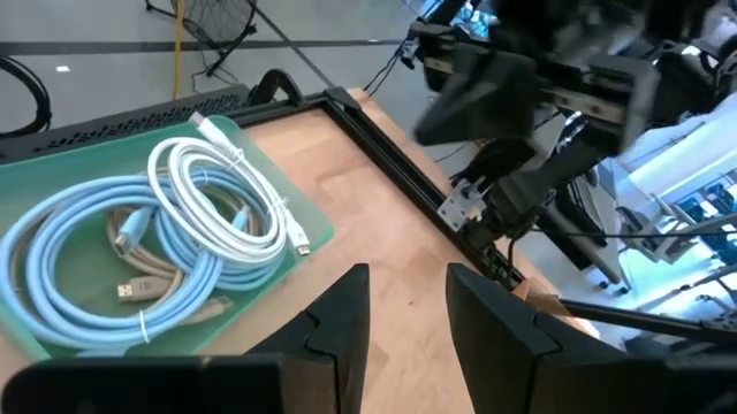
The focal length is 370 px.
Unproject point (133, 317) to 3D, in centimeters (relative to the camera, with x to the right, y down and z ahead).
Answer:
(-16.6, 7.5, 25.7)

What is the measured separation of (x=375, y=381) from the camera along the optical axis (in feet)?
1.324

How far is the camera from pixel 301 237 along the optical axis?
397 mm

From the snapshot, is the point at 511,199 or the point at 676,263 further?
the point at 676,263

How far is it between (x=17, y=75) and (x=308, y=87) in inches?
64.02

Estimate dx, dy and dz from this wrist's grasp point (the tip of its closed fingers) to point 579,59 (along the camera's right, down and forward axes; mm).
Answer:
(113, -109, 109)

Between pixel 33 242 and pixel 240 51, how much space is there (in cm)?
234.6

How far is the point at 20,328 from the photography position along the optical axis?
9.02 inches

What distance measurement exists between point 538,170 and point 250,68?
2.092 meters

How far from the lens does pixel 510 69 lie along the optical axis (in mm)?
235

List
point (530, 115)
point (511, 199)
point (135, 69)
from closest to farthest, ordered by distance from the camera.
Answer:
point (530, 115), point (511, 199), point (135, 69)

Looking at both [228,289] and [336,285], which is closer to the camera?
[336,285]

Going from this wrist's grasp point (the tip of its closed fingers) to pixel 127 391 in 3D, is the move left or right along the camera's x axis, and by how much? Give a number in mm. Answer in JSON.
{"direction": "left", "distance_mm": 34}

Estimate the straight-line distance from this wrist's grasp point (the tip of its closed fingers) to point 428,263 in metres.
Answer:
0.488

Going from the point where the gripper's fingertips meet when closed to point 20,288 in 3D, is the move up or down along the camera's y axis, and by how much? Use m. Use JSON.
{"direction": "down", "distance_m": 0.033}

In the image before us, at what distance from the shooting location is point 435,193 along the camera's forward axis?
0.709 metres

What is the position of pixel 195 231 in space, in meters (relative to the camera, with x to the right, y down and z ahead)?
(-0.140, 0.016, 0.295)

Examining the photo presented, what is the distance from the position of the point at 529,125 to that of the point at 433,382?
33.1cm

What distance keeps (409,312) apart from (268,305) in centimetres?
19.6

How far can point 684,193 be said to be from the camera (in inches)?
149.08

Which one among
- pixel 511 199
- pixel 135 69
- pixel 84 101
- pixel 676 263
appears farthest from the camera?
pixel 676 263

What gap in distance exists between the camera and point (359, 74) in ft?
10.323

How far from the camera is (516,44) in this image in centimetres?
25.3

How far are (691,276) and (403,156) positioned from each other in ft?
13.865

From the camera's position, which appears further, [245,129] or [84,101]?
[84,101]

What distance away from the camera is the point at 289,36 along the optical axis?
2814 millimetres

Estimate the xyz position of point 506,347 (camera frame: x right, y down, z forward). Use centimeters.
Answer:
(2.5, 2.5, 6.8)
